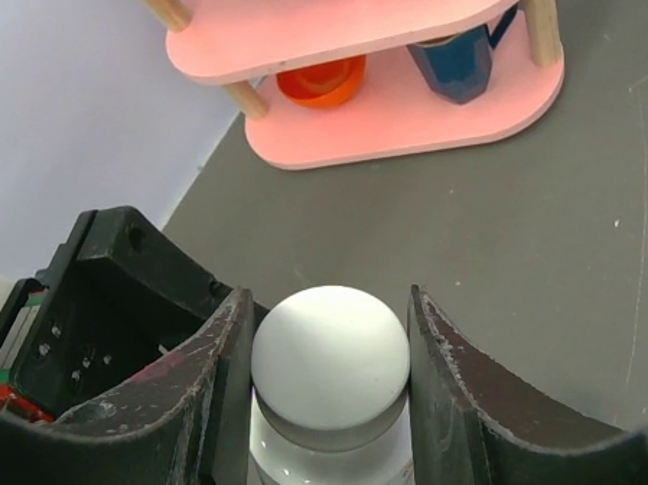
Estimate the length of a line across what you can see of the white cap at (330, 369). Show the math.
Actual size ≈ 3.8 cm
Edges: (330, 286), (330, 449)
Apparent size = 449 − 286 = 163 px
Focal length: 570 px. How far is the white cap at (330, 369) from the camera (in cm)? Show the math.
Depth = focal length × actual size ÷ apparent size = 570 × 3.8 ÷ 163 = 13.3 cm
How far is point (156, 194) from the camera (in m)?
0.789
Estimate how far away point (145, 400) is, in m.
0.078
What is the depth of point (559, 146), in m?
0.592
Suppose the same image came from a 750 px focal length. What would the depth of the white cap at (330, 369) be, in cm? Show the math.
Depth = focal length × actual size ÷ apparent size = 750 × 3.8 ÷ 163 = 17.5 cm
